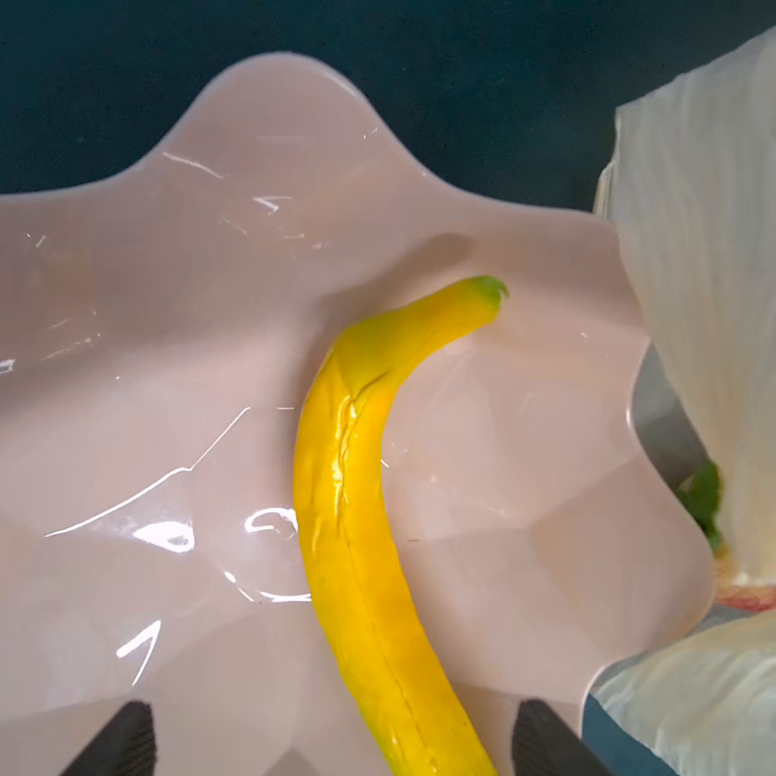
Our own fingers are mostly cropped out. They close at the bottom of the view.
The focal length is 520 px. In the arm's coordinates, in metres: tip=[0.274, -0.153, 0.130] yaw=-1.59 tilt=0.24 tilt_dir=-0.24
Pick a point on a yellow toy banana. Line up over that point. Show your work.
Yellow toy banana: pixel (369, 573)
Spot straight below the gripper: (315, 546)
Gap right in the picture ≈ 0.019 m
Gap up in the picture ≈ -0.012 m
Picture right, in the arm's axes = (cos(yaw), sin(yaw)) = (cos(-1.59), sin(-1.59)) = (-0.019, -1.000)
Picture up, in the arm's axes = (-sin(yaw), cos(yaw)) = (1.000, -0.019)
Move = gap right × picture right + gap up × picture up = 0.019 × (-0.019, -1.000) + (-0.012) × (1.000, -0.019) = (-0.012, -0.019) m
Goal = tip + move = (0.274, -0.153) + (-0.012, -0.019) = (0.262, -0.172) m
Distance to move = √((-0.012)² + (-0.019)²) = 0.022 m
Lined up before moving (within 0.02 m)? 0.022 ≥ 0.02, so no
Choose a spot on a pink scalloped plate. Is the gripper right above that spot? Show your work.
Pink scalloped plate: pixel (81, 445)
Spot straight below the gripper: (315, 546)
Gap right in the picture ≈ -0.079 m
Gap up in the picture ≈ 0.032 m
Picture right, in the arm's axes = (cos(yaw), sin(yaw)) = (cos(-1.59), sin(-1.59)) = (-0.019, -1.000)
Picture up, in the arm's axes = (-sin(yaw), cos(yaw)) = (1.000, -0.019)
Move = gap right × picture right + gap up × picture up = -0.079 × (-0.019, -1.000) + 0.032 × (1.000, -0.019) = (0.034, 0.078) m
Goal = tip + move = (0.274, -0.153) + (0.034, 0.078) = (0.308, -0.075) m
Distance to move = √(0.034² + 0.078²) = 0.085 m
Lined up (within 0.02 m)? 0.085 ≥ 0.02, so no
